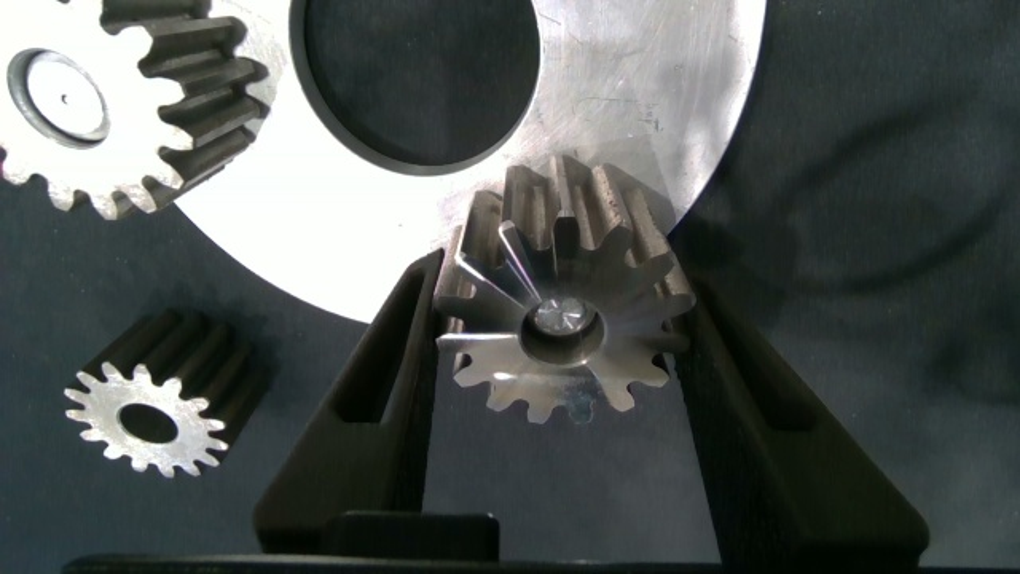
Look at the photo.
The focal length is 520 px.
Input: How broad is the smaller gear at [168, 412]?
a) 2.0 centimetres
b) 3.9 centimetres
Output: b)
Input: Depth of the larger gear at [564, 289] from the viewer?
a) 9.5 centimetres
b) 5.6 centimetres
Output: a)
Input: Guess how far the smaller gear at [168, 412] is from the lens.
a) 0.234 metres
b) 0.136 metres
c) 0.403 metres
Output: b)
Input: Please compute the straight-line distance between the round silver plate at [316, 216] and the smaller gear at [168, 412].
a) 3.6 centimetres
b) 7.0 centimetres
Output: b)
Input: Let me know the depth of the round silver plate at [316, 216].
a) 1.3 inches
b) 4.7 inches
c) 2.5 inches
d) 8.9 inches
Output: b)
